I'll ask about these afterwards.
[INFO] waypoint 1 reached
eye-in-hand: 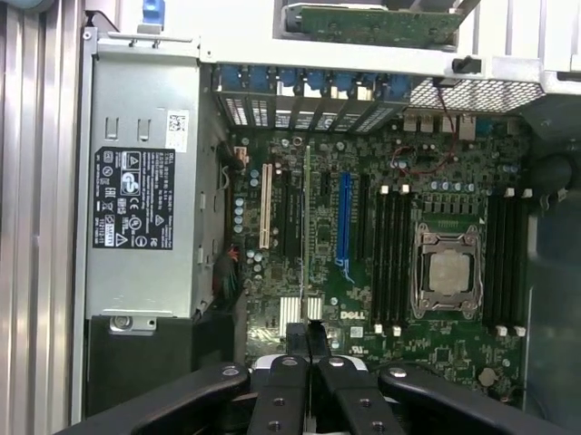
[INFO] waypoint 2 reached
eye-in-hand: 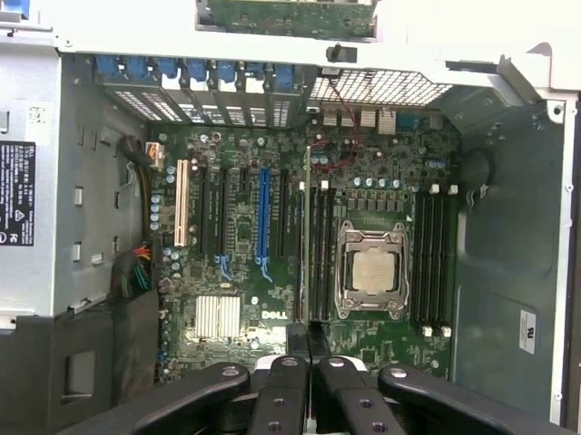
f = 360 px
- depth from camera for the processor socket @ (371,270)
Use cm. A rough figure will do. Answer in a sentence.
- The photo places the processor socket @ (371,270) at a depth of 37 centimetres.
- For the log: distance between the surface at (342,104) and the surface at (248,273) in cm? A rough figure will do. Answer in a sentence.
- Between the surface at (342,104) and the surface at (248,273), the distance is 19 centimetres.
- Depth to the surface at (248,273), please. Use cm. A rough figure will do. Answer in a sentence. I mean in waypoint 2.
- The z-distance from the camera to the surface at (248,273) is 37 centimetres.
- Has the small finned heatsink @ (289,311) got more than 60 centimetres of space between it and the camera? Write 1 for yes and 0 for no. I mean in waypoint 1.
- 0
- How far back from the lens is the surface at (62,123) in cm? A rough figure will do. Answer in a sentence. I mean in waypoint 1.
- The estimated depth of the surface at (62,123) from the camera is 38 centimetres.
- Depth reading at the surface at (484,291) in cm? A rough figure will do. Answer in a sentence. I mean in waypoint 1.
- The camera is separated from the surface at (484,291) by 39 centimetres.
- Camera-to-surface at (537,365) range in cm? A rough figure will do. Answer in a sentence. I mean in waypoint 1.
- The surface at (537,365) is at a depth of 37 centimetres.
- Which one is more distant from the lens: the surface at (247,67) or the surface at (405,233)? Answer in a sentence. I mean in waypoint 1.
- Checking the surface at (247,67) against the surface at (405,233), the farther from the camera turns out to be the surface at (405,233).
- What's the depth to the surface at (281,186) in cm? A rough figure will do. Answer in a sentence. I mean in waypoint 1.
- The estimated depth of the surface at (281,186) from the camera is 37 centimetres.
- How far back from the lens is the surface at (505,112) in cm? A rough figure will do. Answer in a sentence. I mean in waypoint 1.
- Looking through the camera, the surface at (505,112) is about 35 centimetres away.
